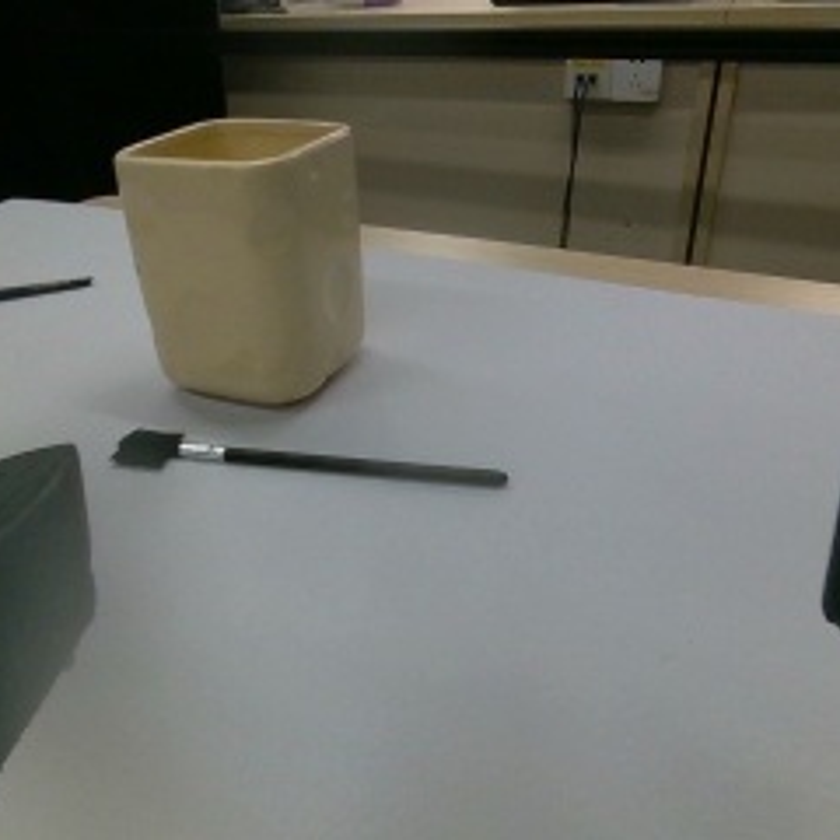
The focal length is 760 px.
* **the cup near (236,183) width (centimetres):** 9.5
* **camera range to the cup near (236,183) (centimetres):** 28.5
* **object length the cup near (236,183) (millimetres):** 137
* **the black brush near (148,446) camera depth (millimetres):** 322
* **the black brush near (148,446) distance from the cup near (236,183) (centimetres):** 11.5
